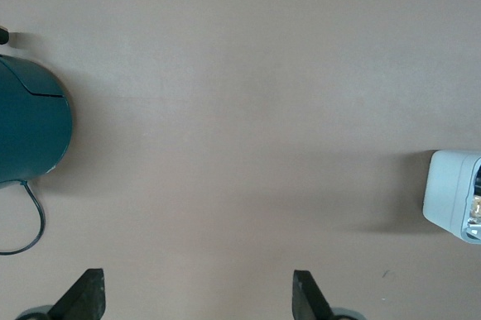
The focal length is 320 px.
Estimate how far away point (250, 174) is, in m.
0.632
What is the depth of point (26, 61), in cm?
56.9
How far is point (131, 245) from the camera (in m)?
0.662
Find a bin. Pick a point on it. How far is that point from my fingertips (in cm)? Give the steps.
Where the fingertips would meet: pixel (198, 290), depth: about 16.4 cm
Bin: pixel (449, 191), depth: about 55.7 cm
Forward = object depth - fingertip depth = 55.7 - 16.4 = 39.3 cm
Right of the fingertips: about 41.4 cm
Down from the fingertips: about -2.4 cm
Distance = sqrt(forward^2 + right^2 + down^2) = sqrt(39.3^2 + 41.4^2 + (-2.4)^2) = 57.1 cm
